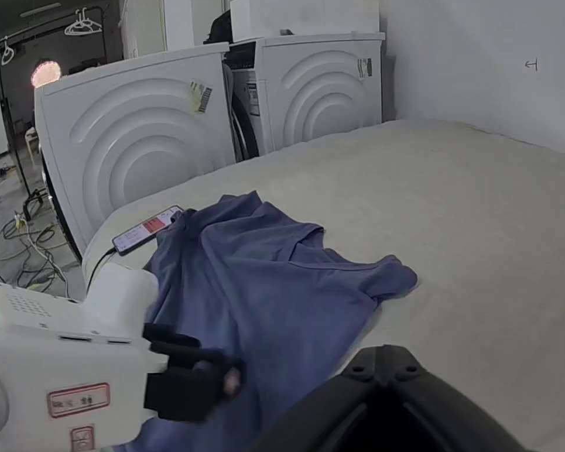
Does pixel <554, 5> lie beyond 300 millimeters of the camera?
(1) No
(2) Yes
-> 2
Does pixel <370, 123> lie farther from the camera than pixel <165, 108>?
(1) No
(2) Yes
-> 2
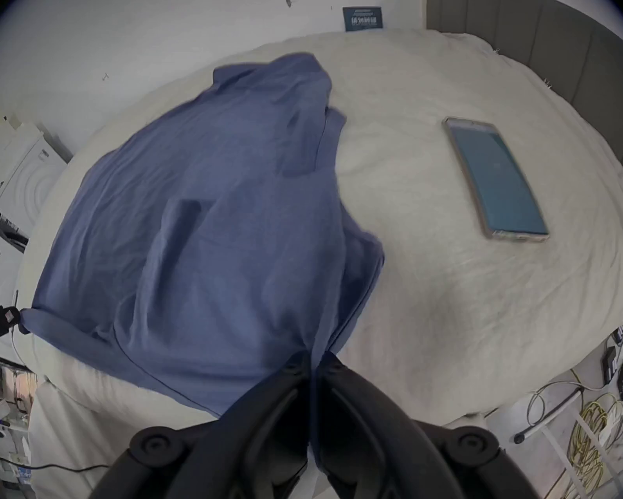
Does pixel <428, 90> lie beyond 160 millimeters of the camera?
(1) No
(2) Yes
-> 2
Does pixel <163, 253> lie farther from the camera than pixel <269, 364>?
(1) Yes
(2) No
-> 1
